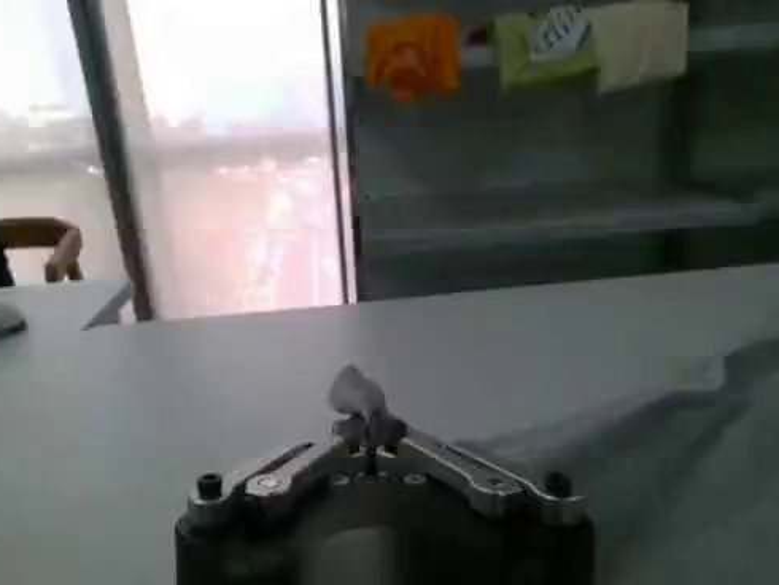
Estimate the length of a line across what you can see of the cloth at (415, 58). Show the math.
Physical size ≈ 17.8 cm
Endpoints: (366, 58), (458, 58)
Size in pixels = 458 - 366 = 92 px
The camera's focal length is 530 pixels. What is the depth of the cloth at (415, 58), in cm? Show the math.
Distance from the camera = focal length × physical size / size in pixels = 530 × 17.8 / 92 = 102.5 cm
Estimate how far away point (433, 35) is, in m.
0.992
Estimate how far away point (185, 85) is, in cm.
156.1
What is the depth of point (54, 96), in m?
1.577
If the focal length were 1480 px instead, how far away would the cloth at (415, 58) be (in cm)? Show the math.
Distance from the camera = focal length × physical size / size in pixels = 1480 × 17.8 / 92 = 286.3 cm
